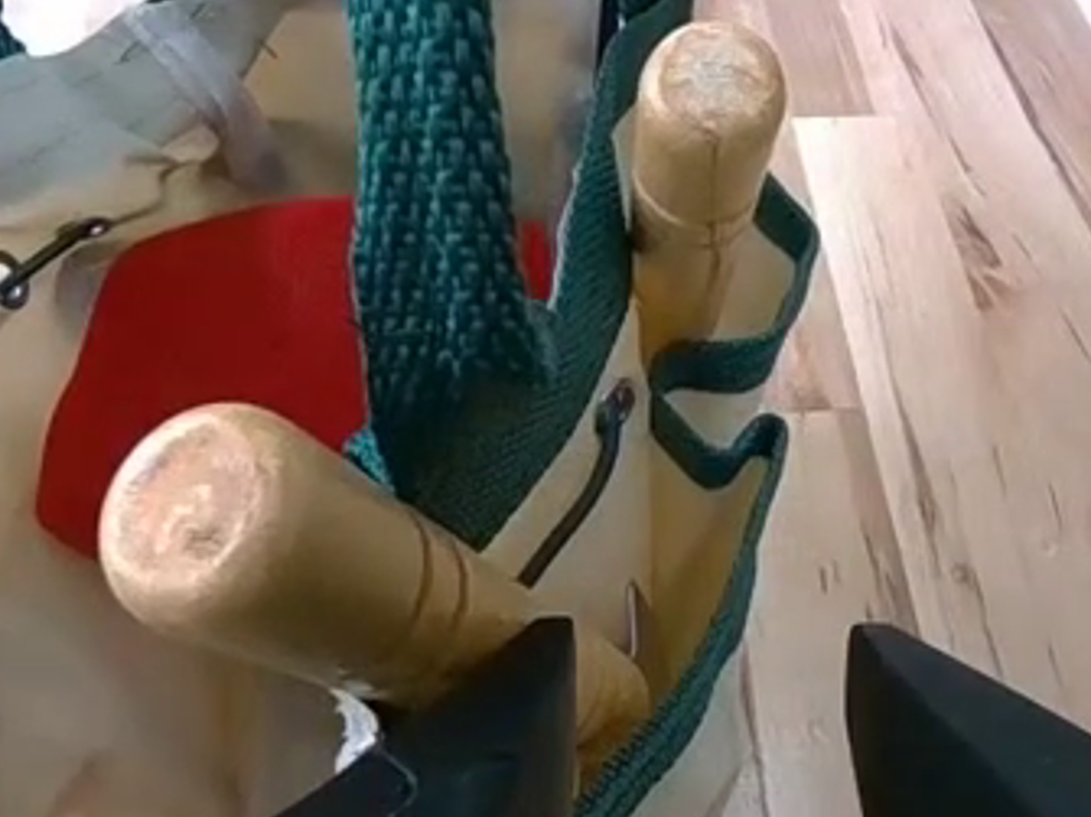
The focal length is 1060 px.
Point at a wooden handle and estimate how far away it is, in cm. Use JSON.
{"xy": [320, 561], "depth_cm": 8.0}
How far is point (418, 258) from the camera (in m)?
0.102
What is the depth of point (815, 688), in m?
0.258
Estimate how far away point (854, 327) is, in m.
0.331
